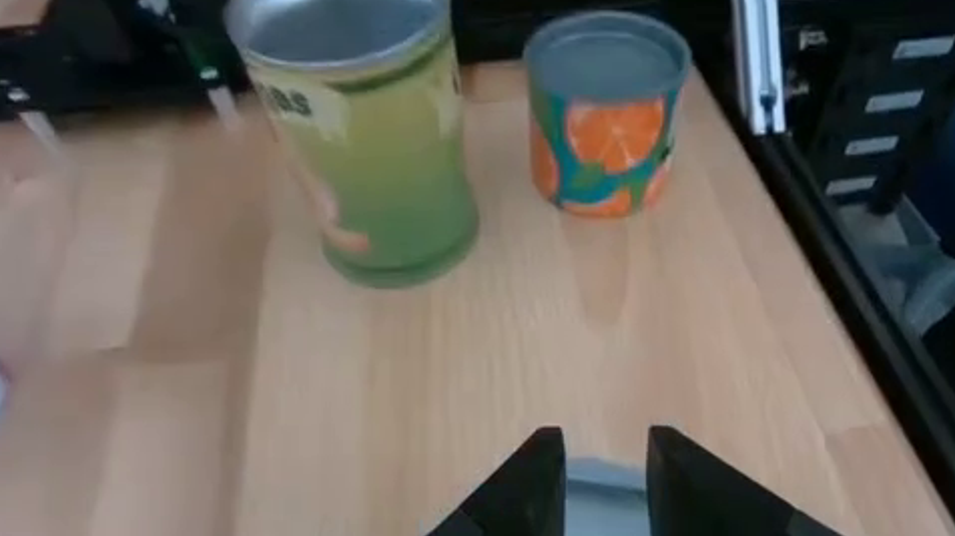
Question: Checking: how far is the orange can at (608, 111) from the green can at (366, 131)? Round it. Reply in plain English.
Answer: Somewhere around 9 cm.

Question: open gripper how much for the orange can at (608, 111)? Round it. Reply in plain English.
Answer: Best guess: 6 cm.

Question: I need to know which is nearer the camera, the green can at (366, 131) or the orange can at (608, 111). Reply in plain English.
Answer: It's the green can.

Question: Could you tell me how long the orange can at (608, 111) is in the real world? Round it. Reply in plain English.
Answer: It comes to about 8 cm.

